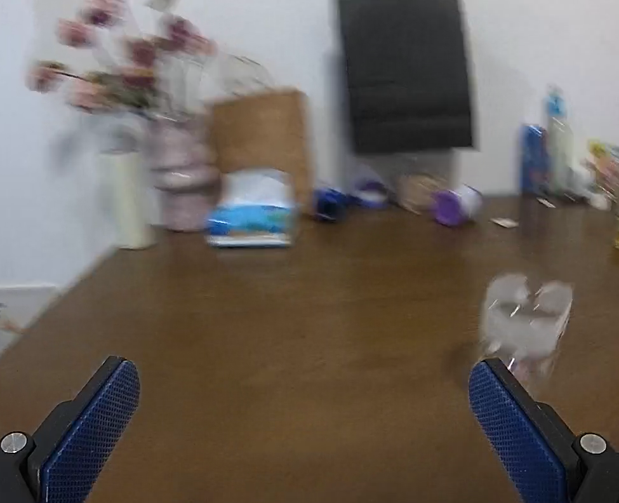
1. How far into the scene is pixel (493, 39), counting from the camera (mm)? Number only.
747
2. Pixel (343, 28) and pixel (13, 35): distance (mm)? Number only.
880
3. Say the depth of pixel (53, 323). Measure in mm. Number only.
441
